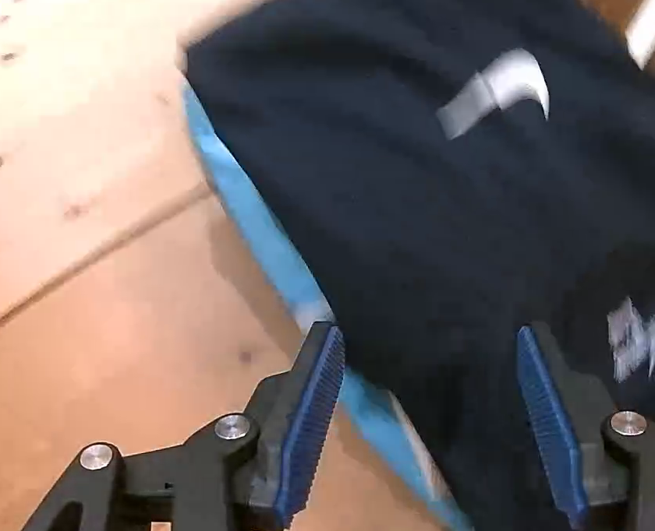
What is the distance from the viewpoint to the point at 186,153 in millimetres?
275

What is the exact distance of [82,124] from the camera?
0.281m

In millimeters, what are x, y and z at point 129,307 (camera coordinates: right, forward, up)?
(-104, 236, -24)

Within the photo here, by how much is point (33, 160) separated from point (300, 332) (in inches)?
8.23

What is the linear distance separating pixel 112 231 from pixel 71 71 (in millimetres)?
150

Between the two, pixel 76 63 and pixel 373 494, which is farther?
pixel 76 63

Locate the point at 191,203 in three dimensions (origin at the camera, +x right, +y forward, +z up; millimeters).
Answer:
(-77, 262, 33)

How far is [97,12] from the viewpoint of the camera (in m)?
0.333

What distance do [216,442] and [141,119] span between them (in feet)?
0.852

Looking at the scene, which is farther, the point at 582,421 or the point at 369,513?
the point at 369,513

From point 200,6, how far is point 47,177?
0.181 metres

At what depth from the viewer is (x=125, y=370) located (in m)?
0.223

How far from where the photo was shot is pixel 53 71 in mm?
303

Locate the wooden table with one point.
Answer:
(9,163)

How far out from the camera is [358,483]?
0.675ft

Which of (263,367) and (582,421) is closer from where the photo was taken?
(582,421)

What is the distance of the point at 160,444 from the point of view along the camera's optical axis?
0.209 m

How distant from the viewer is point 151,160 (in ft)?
0.892
